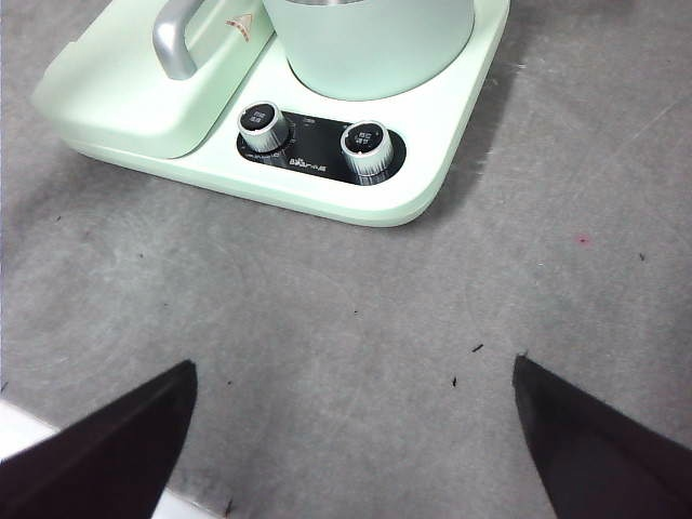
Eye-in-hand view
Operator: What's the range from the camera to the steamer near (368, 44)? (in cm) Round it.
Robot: 33 cm
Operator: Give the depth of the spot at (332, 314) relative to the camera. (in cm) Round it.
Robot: 35 cm
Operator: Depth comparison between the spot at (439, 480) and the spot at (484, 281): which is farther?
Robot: The spot at (484, 281)
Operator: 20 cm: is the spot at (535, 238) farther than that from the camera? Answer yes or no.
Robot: Yes
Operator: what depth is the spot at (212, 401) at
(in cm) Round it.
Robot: 34 cm
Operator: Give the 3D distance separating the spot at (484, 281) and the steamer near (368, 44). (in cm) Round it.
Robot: 18 cm
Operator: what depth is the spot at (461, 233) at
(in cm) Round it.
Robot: 36 cm
